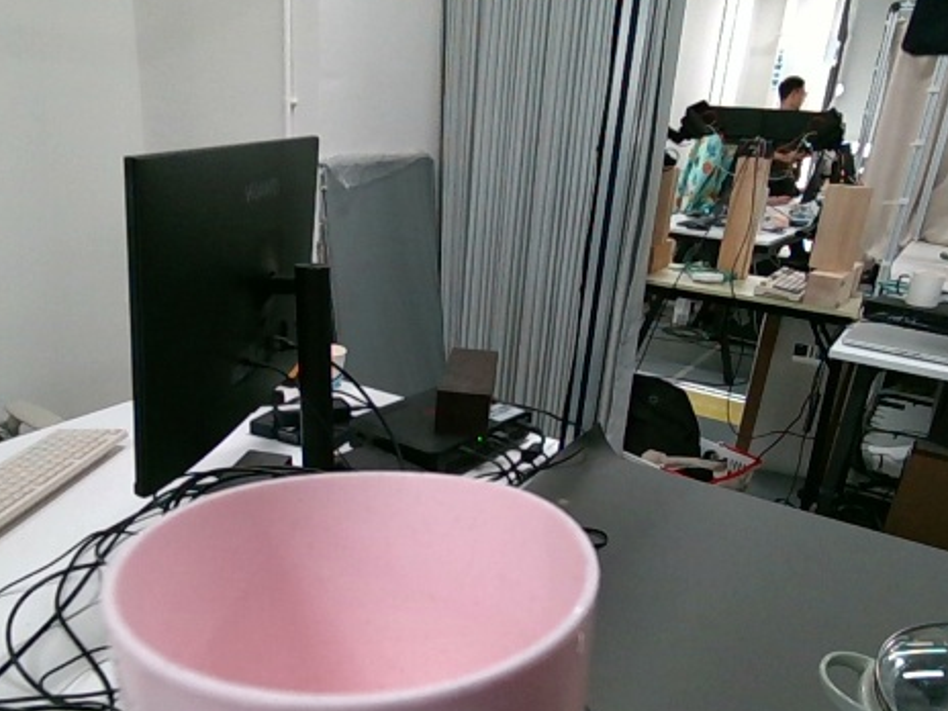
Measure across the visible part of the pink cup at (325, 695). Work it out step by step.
Actual span ≈ 5.9 cm
Opposite edges: (123, 695), (583, 695)
Span in the image = 583 − 123 = 460 px
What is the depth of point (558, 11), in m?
2.215
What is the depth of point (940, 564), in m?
1.009
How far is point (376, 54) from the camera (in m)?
2.253
